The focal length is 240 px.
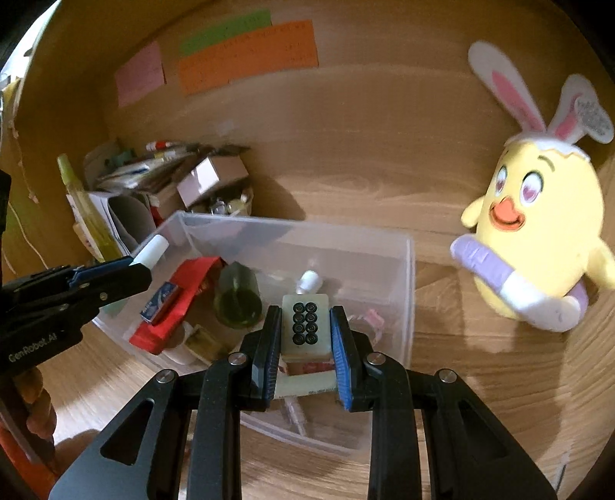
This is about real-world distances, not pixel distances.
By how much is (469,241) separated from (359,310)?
4.78 inches

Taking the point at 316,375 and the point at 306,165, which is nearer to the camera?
the point at 316,375

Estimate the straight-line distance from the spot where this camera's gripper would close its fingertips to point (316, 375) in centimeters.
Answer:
5.4

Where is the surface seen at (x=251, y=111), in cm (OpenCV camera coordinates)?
(-6.8, -18.6, 26.1)

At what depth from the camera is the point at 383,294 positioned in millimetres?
223

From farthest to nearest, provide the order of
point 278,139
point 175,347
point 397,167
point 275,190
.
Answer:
point 275,190
point 278,139
point 397,167
point 175,347

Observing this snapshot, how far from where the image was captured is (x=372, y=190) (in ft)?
0.94

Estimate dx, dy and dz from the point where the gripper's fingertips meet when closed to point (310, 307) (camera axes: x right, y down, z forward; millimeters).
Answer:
(3, -10, -11)

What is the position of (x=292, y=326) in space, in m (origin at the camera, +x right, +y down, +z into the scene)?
(-0.005, 0.035, 0.112)

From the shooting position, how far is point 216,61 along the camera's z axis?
8.59 inches

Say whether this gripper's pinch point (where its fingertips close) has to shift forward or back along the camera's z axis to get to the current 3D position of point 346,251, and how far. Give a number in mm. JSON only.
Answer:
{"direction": "forward", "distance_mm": 79}

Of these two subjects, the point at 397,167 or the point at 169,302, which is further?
the point at 397,167

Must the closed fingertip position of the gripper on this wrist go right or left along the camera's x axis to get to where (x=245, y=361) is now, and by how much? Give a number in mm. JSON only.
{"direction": "left", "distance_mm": 21}

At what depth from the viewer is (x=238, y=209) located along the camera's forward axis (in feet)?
0.94

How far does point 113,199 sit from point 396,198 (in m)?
0.36

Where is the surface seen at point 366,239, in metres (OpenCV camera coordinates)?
(0.052, -0.013, 0.192)

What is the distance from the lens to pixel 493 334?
0.17m

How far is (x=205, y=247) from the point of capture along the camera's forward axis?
0.28 metres

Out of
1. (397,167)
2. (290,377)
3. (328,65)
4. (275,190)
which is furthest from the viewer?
(275,190)

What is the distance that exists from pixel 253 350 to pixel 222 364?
1.5cm

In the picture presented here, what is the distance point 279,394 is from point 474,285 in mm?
229

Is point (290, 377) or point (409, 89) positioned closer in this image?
point (290, 377)

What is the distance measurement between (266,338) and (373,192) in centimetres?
25.2

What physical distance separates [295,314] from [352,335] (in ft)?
0.12

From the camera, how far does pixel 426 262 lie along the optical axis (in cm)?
25.3

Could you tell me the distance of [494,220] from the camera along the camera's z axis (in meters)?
0.16

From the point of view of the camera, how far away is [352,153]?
0.864ft
